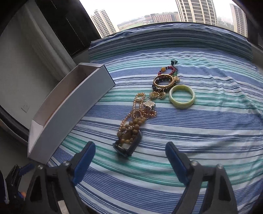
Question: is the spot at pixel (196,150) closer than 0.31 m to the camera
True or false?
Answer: True

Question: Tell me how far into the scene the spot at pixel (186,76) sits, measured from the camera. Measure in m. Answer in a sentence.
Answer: The range from the camera to the spot at pixel (186,76) is 0.288 m.

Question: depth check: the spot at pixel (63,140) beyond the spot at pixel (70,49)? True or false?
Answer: False

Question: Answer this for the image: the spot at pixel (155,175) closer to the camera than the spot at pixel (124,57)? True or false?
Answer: True

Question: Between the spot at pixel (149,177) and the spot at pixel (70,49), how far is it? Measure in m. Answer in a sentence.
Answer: Measured in 3D, the distance from the spot at pixel (70,49) to the spot at pixel (149,177) is 1.229 m.

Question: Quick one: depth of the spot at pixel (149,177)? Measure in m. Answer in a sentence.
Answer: The spot at pixel (149,177) appears at a camera distance of 0.178 m.

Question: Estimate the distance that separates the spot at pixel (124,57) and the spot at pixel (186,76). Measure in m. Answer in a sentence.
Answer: The actual distance between the spot at pixel (124,57) and the spot at pixel (186,76) is close to 0.382 m.

